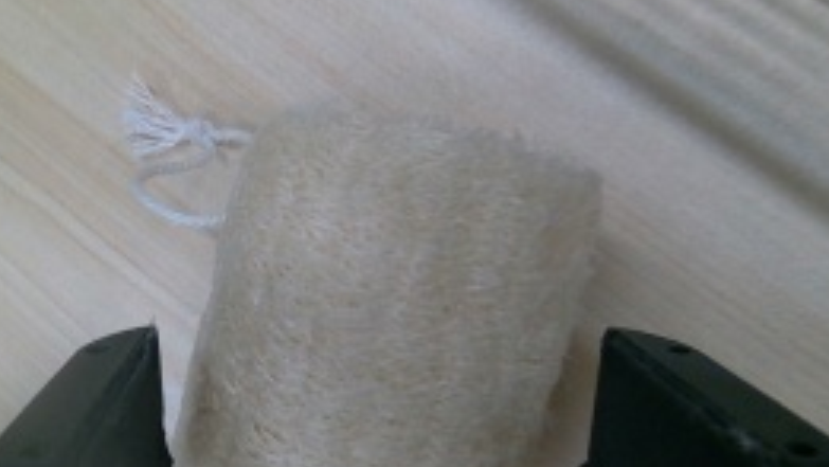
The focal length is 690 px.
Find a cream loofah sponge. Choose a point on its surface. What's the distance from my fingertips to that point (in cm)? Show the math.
Where the fingertips would meet: at (371, 370), depth ≈ 11.2 cm
Cream loofah sponge: at (408, 230), depth ≈ 9.0 cm
Ahead = object depth - fingertip depth = 9.0 - 11.2 = -2.2 cm
Right of the fingertips ≈ 0.3 cm
Down from the fingertips ≈ -1.9 cm
Straight-line distance = √(ahead² + right² + down²) = √((-2.2)² + 0.3² + (-1.9)²) = 2.9 cm
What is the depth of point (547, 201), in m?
0.092
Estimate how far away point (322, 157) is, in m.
0.092
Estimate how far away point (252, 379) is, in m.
0.084
